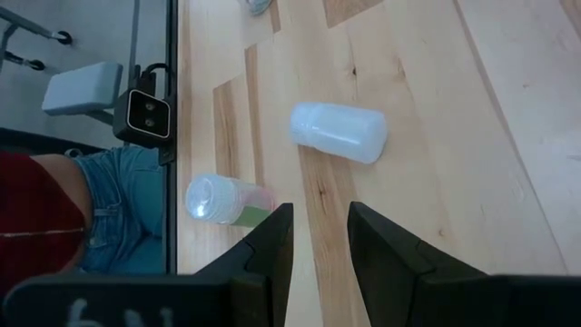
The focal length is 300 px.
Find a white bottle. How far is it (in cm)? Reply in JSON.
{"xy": [343, 130], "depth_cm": 18.4}
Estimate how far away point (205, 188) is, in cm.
18.9
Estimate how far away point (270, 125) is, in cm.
25.3
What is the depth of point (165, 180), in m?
0.31
